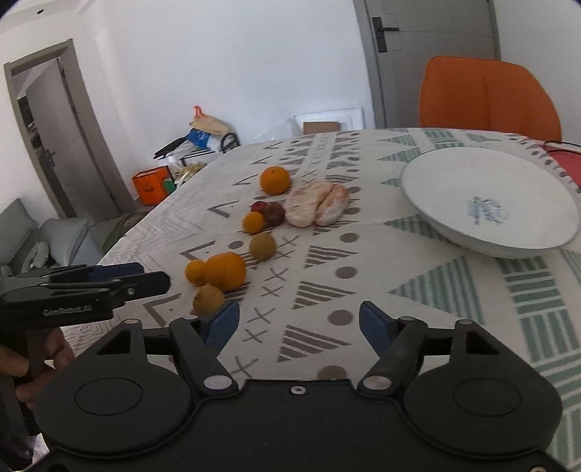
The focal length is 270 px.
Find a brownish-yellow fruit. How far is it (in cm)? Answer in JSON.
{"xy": [263, 244], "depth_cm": 25.7}
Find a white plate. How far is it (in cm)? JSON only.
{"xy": [491, 202], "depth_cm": 24.8}
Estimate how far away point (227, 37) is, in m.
1.42
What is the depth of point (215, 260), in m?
0.23
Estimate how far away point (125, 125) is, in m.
2.05
